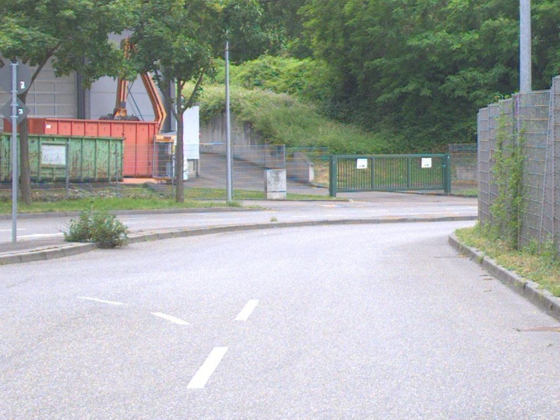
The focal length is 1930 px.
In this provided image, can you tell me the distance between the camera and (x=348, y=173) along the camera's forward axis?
248ft

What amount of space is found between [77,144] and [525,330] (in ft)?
175

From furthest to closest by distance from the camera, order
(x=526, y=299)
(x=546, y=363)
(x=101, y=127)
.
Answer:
(x=101, y=127)
(x=526, y=299)
(x=546, y=363)

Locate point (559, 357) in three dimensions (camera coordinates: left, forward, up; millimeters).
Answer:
(-2227, 15288, -1162)

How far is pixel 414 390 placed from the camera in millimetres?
13024

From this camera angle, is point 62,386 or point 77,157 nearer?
point 62,386

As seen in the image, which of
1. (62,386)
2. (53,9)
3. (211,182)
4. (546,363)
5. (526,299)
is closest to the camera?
(62,386)

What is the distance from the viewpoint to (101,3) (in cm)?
5728

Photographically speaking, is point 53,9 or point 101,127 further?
point 101,127

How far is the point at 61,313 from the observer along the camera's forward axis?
63.8ft

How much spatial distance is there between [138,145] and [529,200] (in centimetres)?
4328

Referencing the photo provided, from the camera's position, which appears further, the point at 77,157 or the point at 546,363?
the point at 77,157

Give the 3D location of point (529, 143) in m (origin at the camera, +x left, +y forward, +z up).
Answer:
(-4.03, 30.97, 1.07)

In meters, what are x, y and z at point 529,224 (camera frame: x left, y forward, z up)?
(-4.00, 30.70, -0.24)

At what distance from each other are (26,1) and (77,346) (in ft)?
142

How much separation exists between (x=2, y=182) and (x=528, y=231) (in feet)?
125

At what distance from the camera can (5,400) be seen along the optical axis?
1241 cm

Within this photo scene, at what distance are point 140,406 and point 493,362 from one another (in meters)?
3.86

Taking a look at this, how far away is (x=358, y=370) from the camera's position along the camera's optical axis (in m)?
14.2

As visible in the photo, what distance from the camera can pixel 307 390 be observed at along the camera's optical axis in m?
12.9

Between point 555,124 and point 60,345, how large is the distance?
14.0m

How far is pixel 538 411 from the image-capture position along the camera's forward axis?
39.3ft

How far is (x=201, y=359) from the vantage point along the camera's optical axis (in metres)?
14.9
